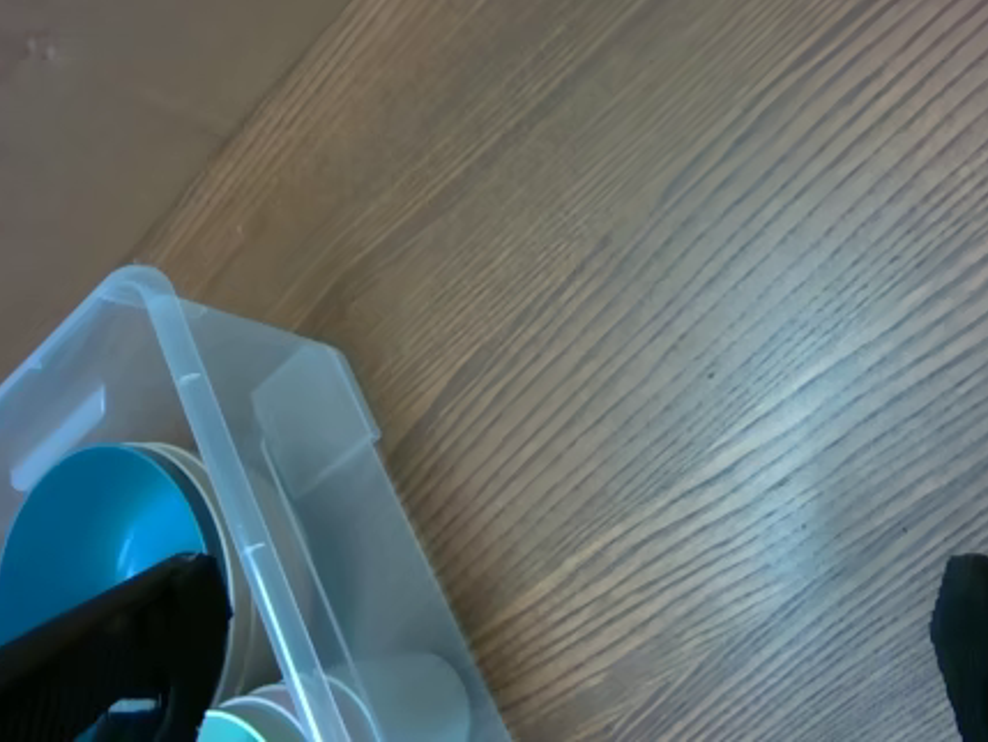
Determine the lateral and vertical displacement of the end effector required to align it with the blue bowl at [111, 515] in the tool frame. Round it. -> left: 27 cm; down: 21 cm
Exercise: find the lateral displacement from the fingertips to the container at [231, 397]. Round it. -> left: 15 cm
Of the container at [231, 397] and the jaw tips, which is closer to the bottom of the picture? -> the jaw tips
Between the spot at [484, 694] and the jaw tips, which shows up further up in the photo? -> the jaw tips
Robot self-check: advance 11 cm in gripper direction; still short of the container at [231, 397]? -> yes
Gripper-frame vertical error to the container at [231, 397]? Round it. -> down: 10 cm
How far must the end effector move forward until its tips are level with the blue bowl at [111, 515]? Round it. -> approx. 27 cm
